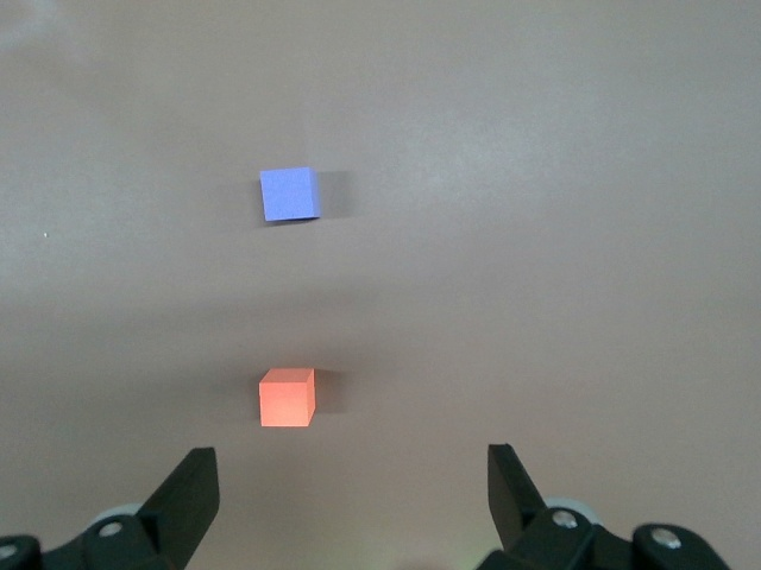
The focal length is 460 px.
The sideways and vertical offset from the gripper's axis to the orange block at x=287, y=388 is 109 millimeters left and 120 millimeters down.
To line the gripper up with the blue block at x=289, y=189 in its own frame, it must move 131 millimeters up.
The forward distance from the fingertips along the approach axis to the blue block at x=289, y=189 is 405 millimeters.
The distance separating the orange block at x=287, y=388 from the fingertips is 446 millimeters.
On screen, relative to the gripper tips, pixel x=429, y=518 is lower.
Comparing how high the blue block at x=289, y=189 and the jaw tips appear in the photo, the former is higher.
